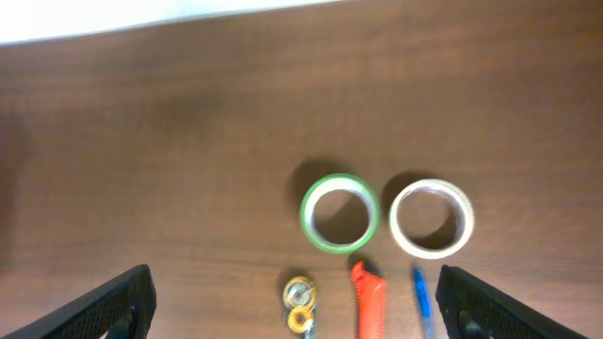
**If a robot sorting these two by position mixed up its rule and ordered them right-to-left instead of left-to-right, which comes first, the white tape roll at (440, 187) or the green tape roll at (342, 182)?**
the white tape roll

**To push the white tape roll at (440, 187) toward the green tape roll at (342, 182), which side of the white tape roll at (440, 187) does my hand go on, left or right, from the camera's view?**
right

